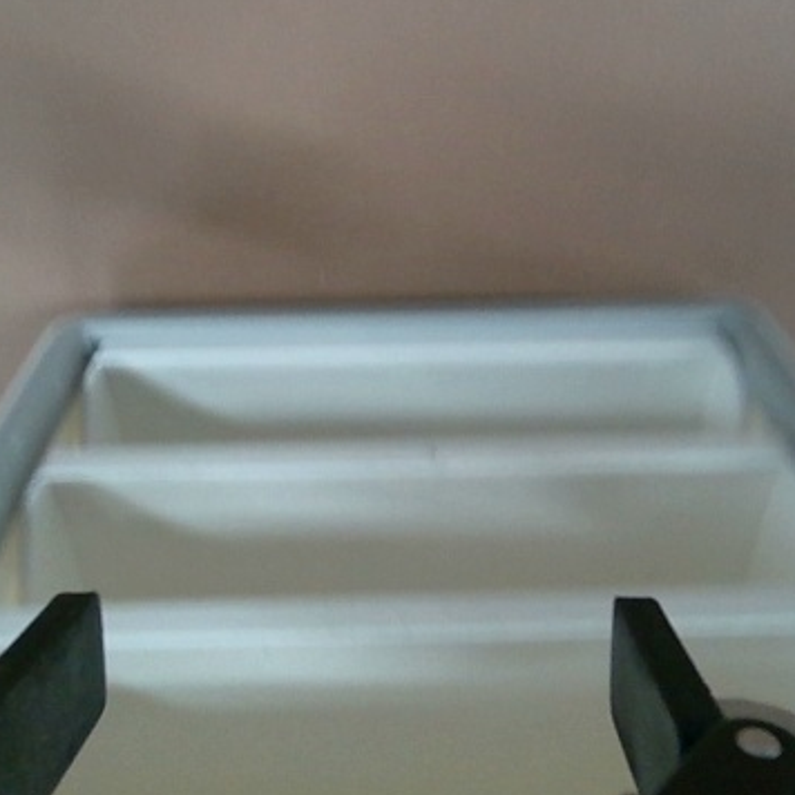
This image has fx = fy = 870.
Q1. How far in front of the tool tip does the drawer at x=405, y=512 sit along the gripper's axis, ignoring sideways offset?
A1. Around 13.1 cm.

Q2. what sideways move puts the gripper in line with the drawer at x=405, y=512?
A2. Right 0.8 cm.

